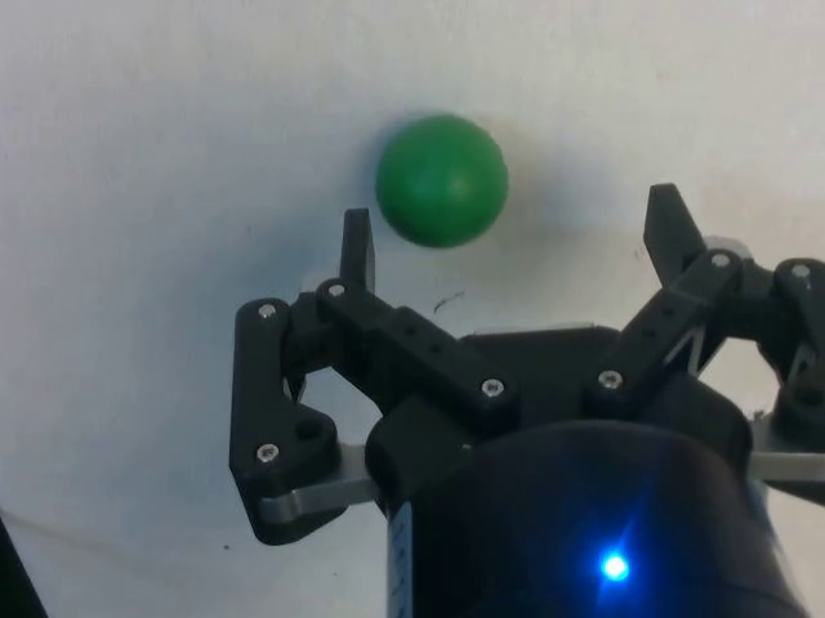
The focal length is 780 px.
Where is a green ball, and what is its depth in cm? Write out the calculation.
Pixel: (442, 180)
Opposite edges: (378, 203), (503, 161)
Size in the image = √((503 - 378)² + (203 - 161)²) = 132 px
Physical size ≈ 4.3 cm
Depth = focal length × physical size / size in the image = 780 × 4.3 / 132 = 25.4 cm
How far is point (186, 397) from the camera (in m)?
0.36
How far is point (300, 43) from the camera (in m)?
0.26
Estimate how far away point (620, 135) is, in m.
0.27
